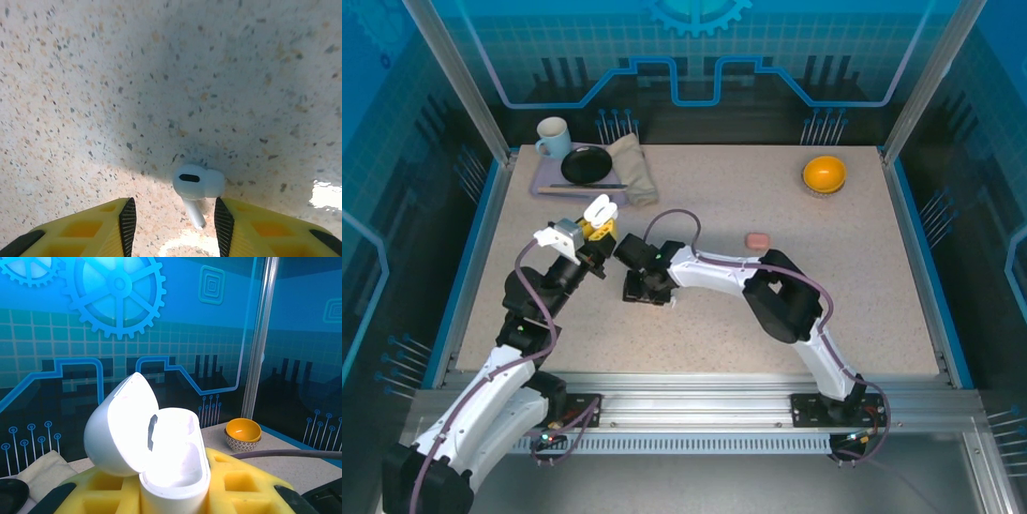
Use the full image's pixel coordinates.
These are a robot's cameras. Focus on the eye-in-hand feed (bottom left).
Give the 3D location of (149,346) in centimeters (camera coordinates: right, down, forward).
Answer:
(-6.5, -11.9, 64.3)

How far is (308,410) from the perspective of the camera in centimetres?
76.1

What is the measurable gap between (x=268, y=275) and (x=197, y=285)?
1.126ft

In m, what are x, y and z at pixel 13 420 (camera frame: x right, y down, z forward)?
(-0.377, 0.085, 0.494)

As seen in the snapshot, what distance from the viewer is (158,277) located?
607 mm

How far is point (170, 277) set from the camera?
62.6 cm

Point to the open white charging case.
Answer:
[161, 450]

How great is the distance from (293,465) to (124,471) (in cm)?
72.7

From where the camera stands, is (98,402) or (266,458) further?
(266,458)

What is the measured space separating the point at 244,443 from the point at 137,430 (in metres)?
0.636

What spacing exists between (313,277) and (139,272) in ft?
1.956

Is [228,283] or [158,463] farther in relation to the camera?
[228,283]

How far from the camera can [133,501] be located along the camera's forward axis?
0.187 feet

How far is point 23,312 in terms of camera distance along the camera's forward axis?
17.97 inches

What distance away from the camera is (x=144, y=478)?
0.202 ft

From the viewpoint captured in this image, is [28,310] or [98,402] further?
[98,402]

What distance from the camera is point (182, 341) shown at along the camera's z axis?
2.311ft

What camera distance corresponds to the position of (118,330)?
1.907 feet
